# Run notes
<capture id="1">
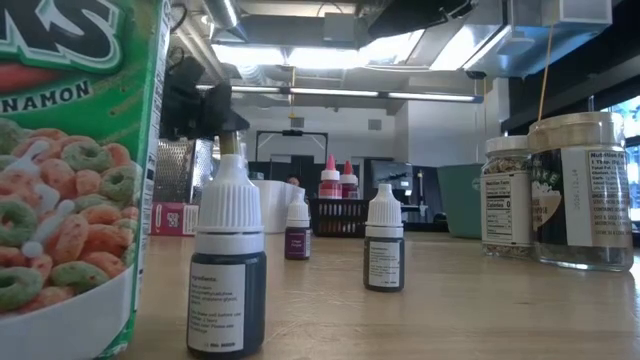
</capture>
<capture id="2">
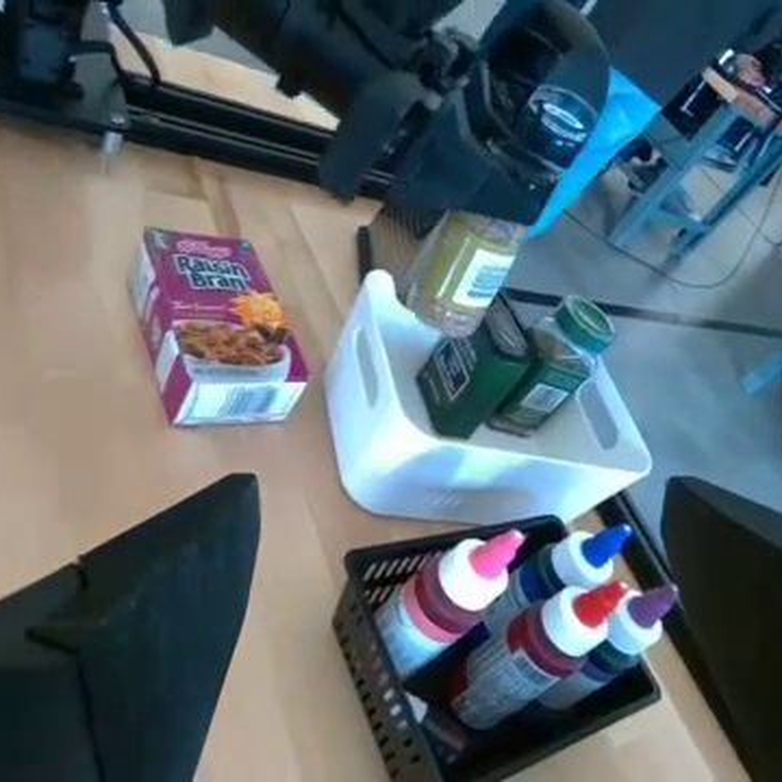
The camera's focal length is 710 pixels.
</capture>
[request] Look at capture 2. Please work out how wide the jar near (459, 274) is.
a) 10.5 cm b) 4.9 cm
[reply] b
